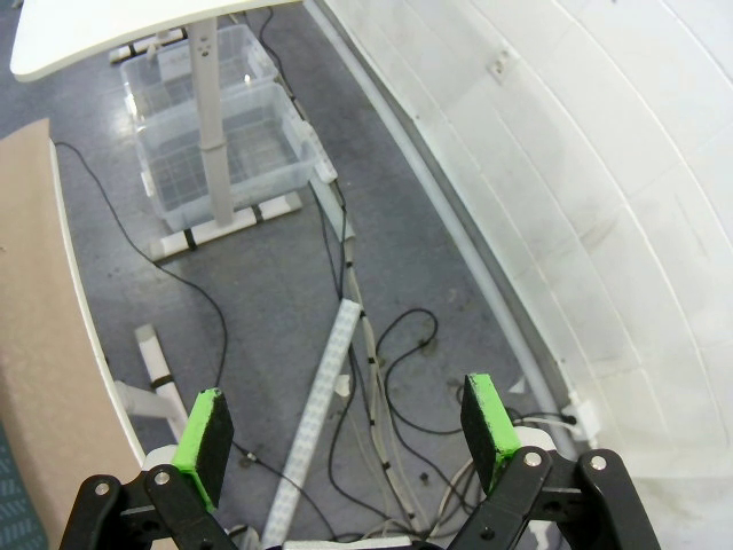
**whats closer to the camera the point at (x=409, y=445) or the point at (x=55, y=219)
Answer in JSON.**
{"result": "point at (x=55, y=219)"}

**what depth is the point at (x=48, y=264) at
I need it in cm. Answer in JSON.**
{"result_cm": 29.2}

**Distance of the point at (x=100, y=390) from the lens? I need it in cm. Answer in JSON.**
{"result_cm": 27.5}

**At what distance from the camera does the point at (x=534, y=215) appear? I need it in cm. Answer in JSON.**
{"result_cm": 112.7}

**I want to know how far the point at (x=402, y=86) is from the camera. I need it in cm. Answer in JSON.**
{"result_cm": 142.8}

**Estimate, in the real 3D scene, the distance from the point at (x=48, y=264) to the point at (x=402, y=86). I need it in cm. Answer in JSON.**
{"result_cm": 141.1}

